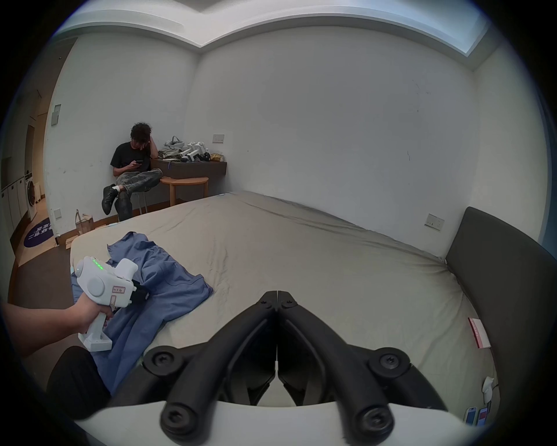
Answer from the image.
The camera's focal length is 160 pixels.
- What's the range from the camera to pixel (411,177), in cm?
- 92.8 cm
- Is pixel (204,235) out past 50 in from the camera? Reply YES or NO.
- NO
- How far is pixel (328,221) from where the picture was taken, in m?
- 1.164 m
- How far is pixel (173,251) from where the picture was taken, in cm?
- 55.8 cm
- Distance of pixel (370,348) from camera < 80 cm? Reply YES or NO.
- YES
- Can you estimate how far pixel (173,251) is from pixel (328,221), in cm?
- 99.2 cm
